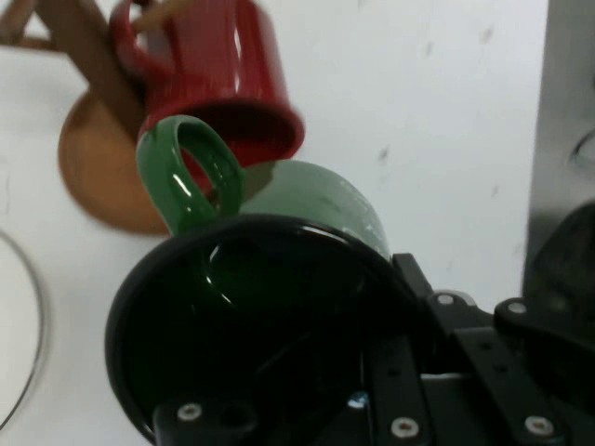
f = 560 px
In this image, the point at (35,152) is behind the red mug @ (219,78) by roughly 0.137m.
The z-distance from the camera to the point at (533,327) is 0.137m.
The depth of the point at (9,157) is 0.418m.
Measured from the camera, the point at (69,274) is 0.386m away.
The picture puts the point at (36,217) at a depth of 0.400m.
